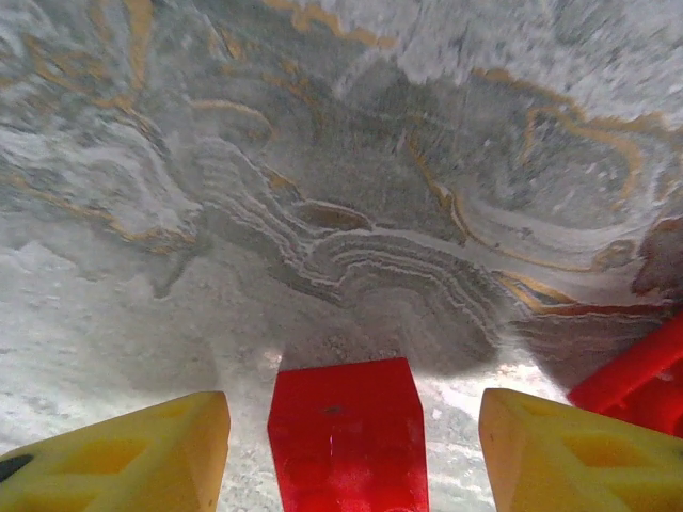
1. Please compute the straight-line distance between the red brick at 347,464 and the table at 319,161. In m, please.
0.063 metres.
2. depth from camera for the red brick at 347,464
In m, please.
0.085 metres.
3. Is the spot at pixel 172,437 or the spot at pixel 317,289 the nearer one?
The spot at pixel 172,437.
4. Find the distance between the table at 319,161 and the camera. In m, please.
0.087 metres.
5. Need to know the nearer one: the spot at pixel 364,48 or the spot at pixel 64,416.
The spot at pixel 364,48.
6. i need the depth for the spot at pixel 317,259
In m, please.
0.093 metres.
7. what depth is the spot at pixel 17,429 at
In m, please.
0.103 metres.
